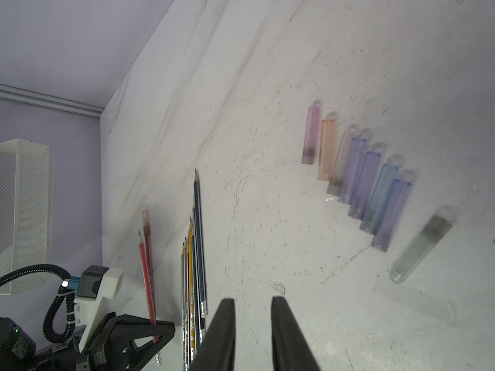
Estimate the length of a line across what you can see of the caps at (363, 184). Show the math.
Real span ~ 4.8 cm
Edges: (354, 217), (374, 151)
Apparent span = sqrt((374 - 354)**2 + (217 - 151)**2) = 69 px
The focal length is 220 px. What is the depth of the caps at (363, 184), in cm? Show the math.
Distance from the camera = focal length * real span / apparent span = 220 * 4.8 / 69 = 15.3 cm
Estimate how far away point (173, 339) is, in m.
0.36
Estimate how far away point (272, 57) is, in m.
0.23
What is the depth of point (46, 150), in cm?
57.6
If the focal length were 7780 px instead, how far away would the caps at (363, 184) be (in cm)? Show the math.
Distance from the camera = focal length * real span / apparent span = 7780 * 4.8 / 69 = 541.2 cm
